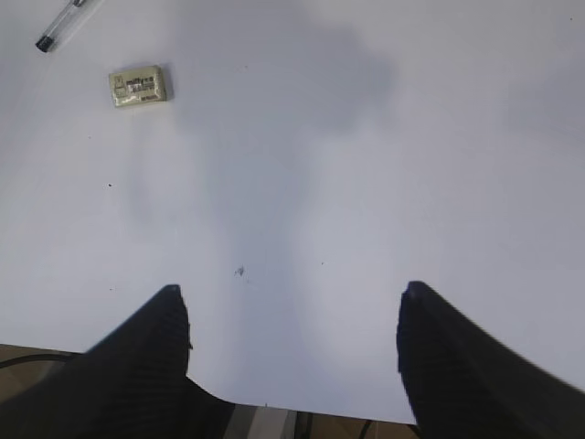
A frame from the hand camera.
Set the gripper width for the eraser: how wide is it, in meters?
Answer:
0.023 meters
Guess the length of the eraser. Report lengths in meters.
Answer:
0.034 meters
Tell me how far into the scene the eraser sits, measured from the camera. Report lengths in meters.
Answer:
0.288 meters
